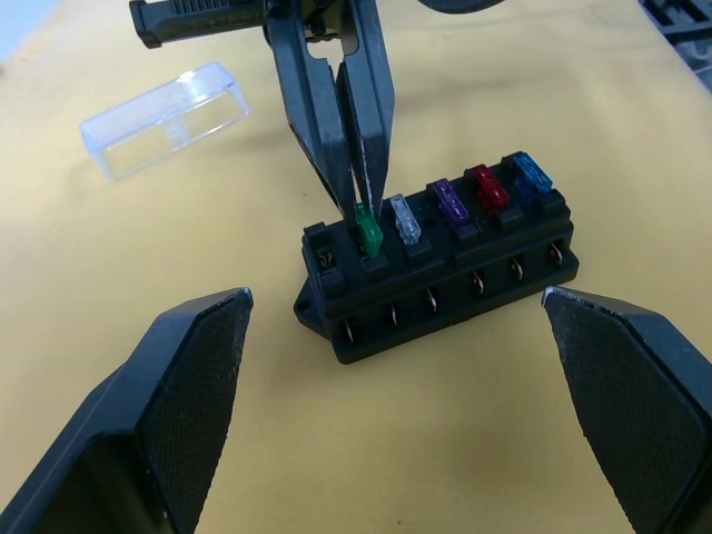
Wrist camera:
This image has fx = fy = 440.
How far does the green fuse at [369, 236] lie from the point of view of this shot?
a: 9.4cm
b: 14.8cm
b
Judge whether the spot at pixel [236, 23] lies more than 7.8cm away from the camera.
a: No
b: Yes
b
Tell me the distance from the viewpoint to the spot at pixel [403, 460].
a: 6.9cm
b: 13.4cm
b
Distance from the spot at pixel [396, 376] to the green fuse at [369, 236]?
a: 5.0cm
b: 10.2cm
a
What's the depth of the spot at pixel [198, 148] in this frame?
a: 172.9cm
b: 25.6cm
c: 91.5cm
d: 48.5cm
b
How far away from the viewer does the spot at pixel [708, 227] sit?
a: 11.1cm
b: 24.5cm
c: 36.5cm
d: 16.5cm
d
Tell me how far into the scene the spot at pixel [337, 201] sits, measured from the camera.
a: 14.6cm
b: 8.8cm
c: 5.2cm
a
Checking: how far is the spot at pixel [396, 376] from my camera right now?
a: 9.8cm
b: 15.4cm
b
